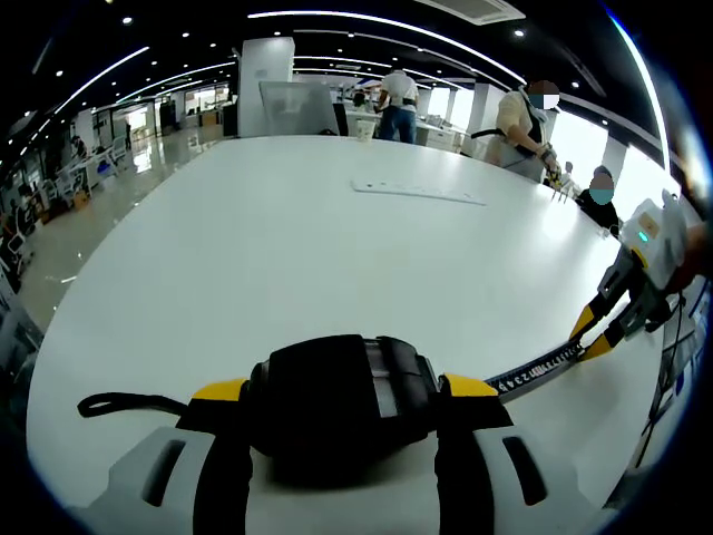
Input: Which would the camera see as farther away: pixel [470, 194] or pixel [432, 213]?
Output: Pixel [470, 194]
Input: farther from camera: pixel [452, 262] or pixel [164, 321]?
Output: Pixel [452, 262]
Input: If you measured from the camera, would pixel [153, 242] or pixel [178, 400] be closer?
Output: Pixel [178, 400]
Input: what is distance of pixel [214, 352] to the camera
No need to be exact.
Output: 154 mm
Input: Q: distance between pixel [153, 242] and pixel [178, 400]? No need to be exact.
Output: 244 mm
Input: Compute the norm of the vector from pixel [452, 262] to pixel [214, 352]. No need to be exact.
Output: 275 mm
